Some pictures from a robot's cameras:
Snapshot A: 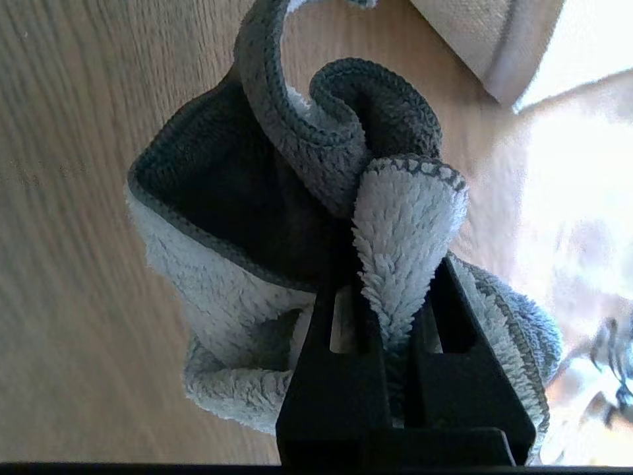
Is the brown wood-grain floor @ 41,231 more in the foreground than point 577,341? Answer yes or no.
Yes
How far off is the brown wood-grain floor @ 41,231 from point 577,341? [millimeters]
Roughly 910mm.
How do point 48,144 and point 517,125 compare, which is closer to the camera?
It looks like point 48,144 is nearer.
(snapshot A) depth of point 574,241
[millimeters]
The depth is 632mm.
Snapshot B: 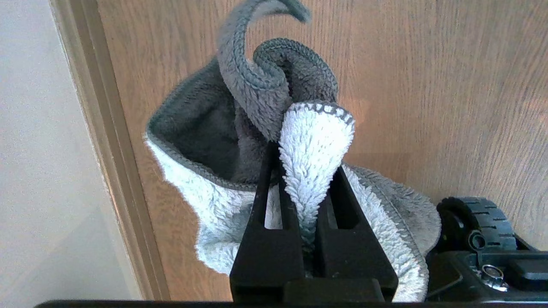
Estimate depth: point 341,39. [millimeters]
Estimated at 428mm.
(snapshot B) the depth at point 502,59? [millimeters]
About 433mm.
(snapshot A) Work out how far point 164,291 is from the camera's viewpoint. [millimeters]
The camera is 250mm from point 164,291.
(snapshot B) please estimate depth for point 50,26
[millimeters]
Looks like 369mm.
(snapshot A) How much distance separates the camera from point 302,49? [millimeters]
254mm from the camera.
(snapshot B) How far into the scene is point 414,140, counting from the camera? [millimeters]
Roughly 496mm from the viewpoint.
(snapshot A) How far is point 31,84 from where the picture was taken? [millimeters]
Roughly 186mm from the viewpoint.
